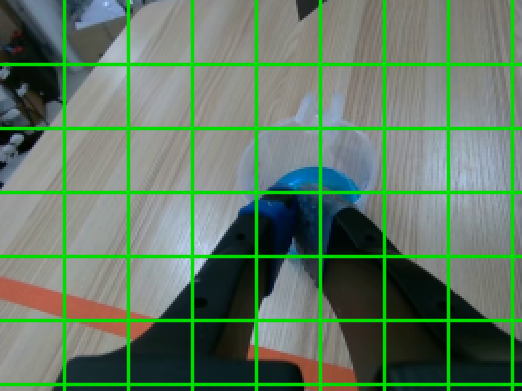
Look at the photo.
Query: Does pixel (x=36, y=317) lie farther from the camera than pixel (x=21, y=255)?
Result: no
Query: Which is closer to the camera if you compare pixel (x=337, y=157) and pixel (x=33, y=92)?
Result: pixel (x=337, y=157)
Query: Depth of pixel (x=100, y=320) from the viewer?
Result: around 0.287 meters
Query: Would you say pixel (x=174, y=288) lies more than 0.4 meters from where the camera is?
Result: no
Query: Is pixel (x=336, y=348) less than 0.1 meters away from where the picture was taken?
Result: no
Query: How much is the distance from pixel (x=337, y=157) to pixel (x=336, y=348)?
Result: around 0.142 meters
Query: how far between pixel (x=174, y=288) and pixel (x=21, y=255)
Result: around 0.184 meters
